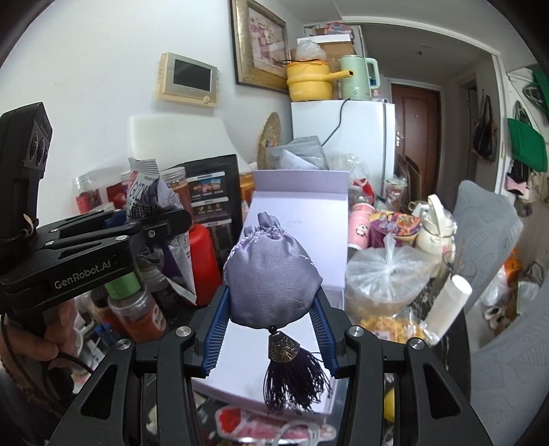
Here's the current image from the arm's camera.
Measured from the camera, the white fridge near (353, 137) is 84.6 centimeters away.
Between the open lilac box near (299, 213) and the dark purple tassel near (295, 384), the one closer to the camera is the dark purple tassel.
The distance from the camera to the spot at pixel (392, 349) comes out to 6.5 centimeters.
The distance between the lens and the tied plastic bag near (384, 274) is 30.6 centimeters.
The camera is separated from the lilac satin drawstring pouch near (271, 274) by 11.3 centimeters.
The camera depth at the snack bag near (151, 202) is 12.5 centimeters.
